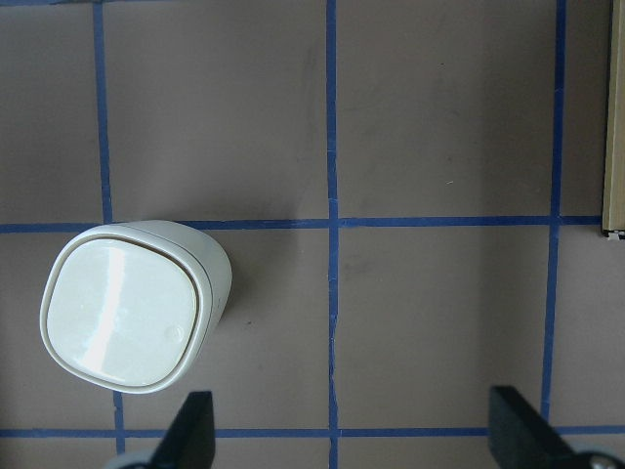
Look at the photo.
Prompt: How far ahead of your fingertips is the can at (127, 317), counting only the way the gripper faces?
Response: Something like 7.8 in.

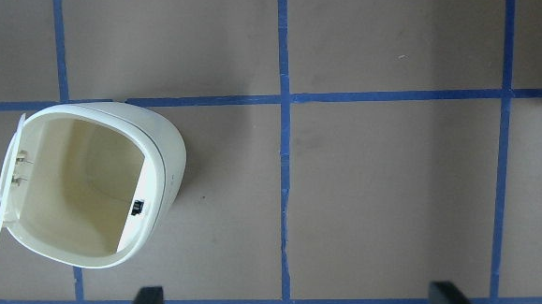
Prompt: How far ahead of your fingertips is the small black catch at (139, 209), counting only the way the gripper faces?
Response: Something like 7.6 in.

